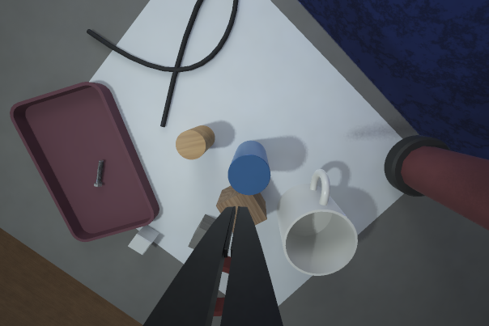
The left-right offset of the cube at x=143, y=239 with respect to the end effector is 15.4 cm left.
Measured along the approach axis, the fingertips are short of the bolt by 17.5 cm.
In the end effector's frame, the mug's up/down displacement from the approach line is 13.6 cm down.
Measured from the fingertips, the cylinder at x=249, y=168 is 10.1 cm away.
